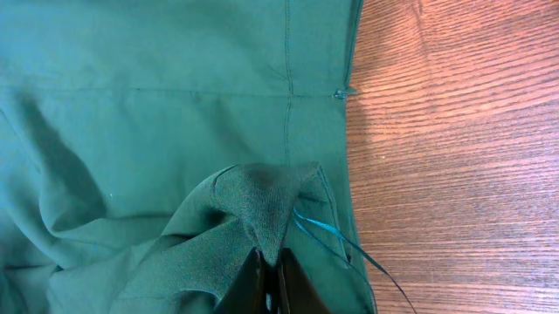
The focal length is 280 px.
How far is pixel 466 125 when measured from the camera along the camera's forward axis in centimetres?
16.9

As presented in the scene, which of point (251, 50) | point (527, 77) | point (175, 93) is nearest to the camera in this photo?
point (527, 77)

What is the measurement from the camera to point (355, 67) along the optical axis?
191 millimetres

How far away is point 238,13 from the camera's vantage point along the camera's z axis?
0.215 m

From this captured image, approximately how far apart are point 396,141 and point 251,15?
13.9cm

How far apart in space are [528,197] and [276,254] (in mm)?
160

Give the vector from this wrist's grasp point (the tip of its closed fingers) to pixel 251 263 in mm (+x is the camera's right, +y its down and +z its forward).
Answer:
(-7, -5, -18)

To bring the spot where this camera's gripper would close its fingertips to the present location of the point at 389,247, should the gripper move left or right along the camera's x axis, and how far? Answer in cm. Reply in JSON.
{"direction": "right", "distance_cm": 7.3}

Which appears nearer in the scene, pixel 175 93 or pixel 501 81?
pixel 501 81

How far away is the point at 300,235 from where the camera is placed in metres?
0.192

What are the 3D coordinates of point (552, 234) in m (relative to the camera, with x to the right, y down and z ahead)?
(0.151, 0.043, 0.154)

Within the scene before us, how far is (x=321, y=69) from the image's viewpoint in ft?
0.648

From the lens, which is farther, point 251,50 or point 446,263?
point 251,50

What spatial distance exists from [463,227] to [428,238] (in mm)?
21

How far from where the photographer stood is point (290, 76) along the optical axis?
204 millimetres

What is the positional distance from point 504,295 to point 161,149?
26.0cm

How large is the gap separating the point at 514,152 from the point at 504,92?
3.5 centimetres

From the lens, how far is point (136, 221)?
253 mm

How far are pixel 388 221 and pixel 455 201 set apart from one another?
4.1 cm

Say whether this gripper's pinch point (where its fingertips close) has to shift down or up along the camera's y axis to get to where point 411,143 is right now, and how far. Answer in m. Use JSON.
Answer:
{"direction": "up", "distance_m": 0.043}

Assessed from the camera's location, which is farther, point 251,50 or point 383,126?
point 251,50

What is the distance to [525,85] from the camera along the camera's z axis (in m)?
0.159

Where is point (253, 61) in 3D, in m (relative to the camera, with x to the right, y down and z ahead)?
(-0.017, -0.072, 0.214)

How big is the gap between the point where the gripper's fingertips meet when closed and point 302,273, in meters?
0.024

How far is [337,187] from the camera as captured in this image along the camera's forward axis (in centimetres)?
19.3

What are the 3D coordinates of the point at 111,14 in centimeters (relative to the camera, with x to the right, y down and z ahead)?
(-15.2, -13.0, 25.7)

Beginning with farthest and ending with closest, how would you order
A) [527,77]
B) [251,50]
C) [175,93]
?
[175,93] → [251,50] → [527,77]
